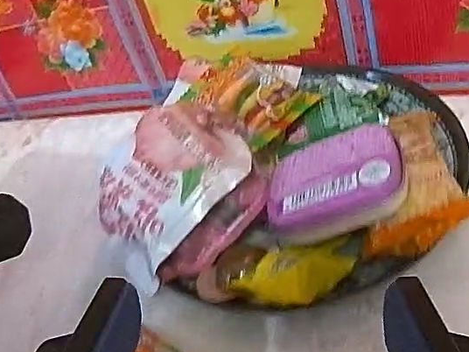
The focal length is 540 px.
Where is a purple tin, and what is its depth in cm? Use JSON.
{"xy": [333, 188], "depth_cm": 20.8}
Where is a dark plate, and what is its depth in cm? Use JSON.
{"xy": [456, 131], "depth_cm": 25.6}
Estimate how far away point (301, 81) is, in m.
0.325
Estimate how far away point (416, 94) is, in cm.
28.9
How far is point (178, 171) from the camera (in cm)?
23.3
